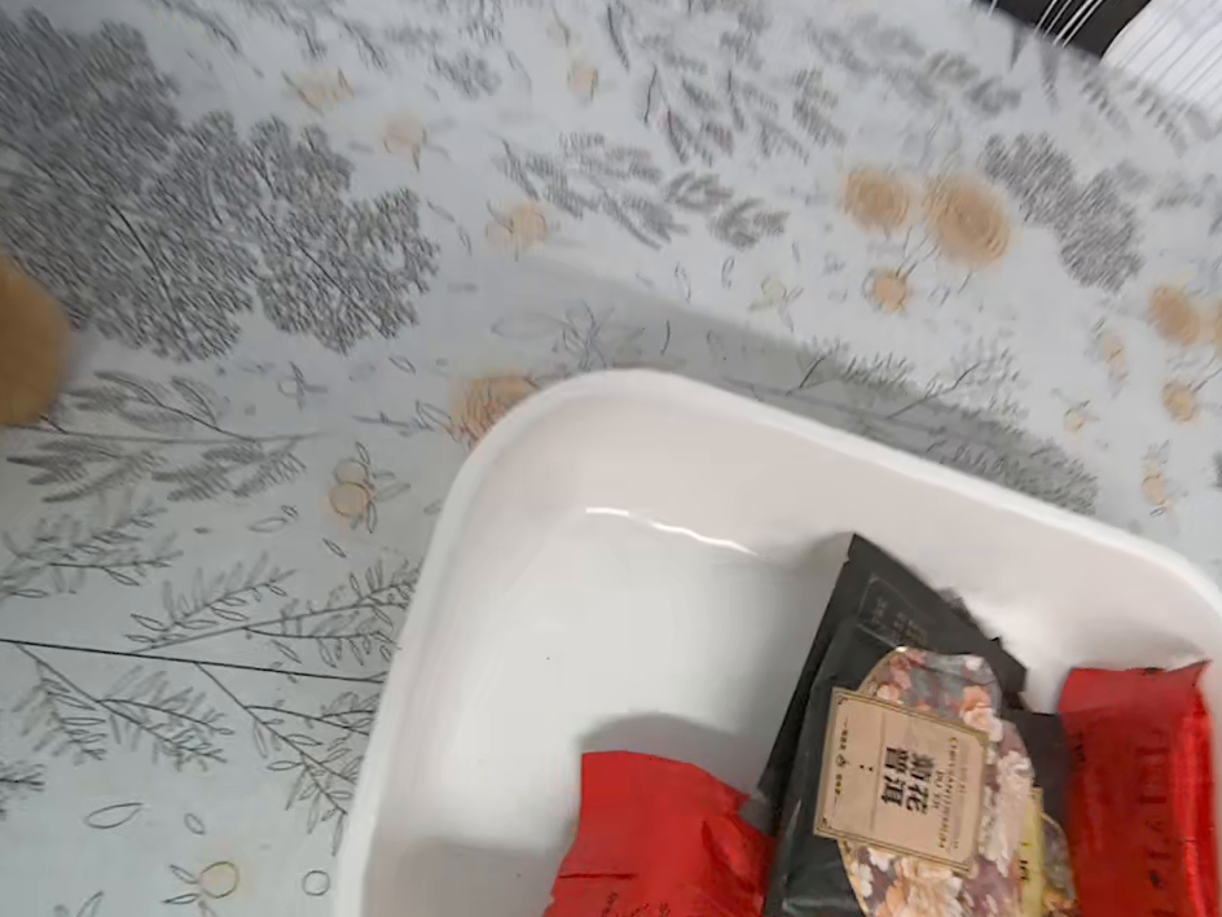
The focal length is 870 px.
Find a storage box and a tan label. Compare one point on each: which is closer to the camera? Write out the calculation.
Storage box: pixel (654, 513), depth: about 27.1 cm
Tan label: pixel (905, 767), depth: about 24.4 cm
Depths: 24.4 < 27.1
Answer: tan label
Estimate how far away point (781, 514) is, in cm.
26.8
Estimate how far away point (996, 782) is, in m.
0.255
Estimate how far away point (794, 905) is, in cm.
22.6
